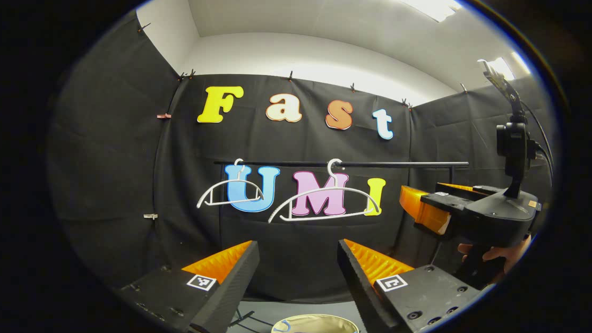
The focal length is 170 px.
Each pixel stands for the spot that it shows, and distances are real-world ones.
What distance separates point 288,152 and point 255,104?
40.5 cm

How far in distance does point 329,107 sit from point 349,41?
1.444 metres

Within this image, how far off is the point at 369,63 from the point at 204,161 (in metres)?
1.981

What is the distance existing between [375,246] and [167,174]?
152.4 cm

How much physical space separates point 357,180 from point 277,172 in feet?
1.699

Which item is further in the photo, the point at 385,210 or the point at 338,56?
the point at 338,56

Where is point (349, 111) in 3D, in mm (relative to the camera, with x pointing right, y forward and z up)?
(379, 1104, 444)

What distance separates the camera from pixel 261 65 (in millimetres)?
1318

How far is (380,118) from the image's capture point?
3.758 feet

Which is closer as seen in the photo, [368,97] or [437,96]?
[368,97]

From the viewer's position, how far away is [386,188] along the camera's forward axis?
1.099m

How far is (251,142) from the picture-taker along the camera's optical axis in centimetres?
96.7

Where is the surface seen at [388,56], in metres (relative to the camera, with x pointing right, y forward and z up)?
(1.203, 1.513, 1.628)

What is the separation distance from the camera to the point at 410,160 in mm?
1150

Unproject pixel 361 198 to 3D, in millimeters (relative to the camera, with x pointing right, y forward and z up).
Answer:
(437, 1064, -245)

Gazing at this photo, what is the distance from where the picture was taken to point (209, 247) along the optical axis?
0.885 m

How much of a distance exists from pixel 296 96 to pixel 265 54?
0.866m

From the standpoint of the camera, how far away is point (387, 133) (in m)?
1.143

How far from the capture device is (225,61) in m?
1.259

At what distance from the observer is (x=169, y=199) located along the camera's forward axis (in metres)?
0.840

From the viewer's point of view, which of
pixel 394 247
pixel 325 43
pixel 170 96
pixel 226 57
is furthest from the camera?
pixel 325 43

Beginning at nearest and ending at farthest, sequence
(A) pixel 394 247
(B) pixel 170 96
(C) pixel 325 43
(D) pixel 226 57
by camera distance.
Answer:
(B) pixel 170 96, (A) pixel 394 247, (D) pixel 226 57, (C) pixel 325 43

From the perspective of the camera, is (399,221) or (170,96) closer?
(170,96)
